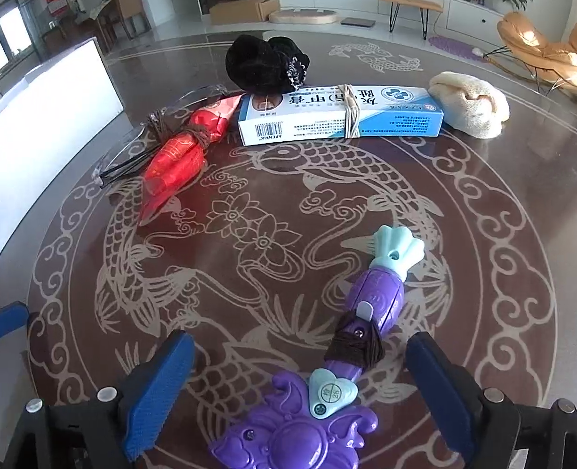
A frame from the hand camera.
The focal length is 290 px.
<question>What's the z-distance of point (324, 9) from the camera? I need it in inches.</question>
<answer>80.5 inches, roughly.</answer>
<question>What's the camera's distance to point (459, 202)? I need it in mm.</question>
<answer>Depth: 151 millimetres.</answer>
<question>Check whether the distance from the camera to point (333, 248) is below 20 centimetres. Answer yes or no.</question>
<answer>Yes.</answer>
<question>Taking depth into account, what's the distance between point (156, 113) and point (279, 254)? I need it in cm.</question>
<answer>About 15.4 centimetres apart.</answer>
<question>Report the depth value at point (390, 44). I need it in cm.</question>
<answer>About 31.1 centimetres from the camera.</answer>
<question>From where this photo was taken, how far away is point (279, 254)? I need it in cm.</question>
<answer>I'd say 14.4 centimetres.</answer>
